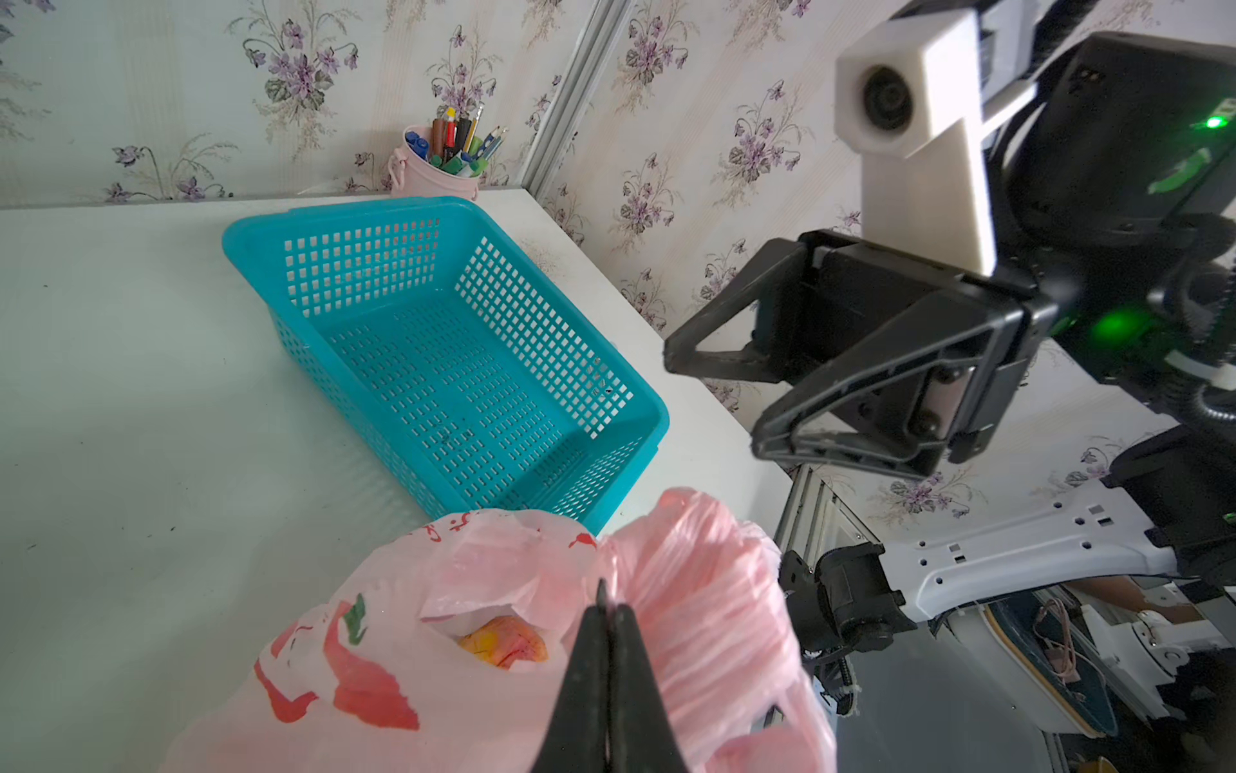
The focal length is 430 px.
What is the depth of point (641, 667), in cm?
7.4
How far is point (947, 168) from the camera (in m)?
0.145
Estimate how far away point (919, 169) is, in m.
0.153
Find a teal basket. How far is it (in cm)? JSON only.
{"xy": [486, 393], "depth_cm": 49.1}
